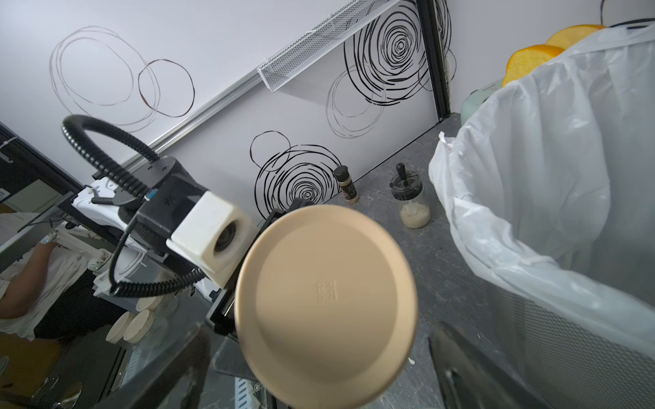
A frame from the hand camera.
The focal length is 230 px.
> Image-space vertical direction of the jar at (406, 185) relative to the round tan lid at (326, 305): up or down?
up
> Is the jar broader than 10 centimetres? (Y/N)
N
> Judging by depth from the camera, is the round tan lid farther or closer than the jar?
closer
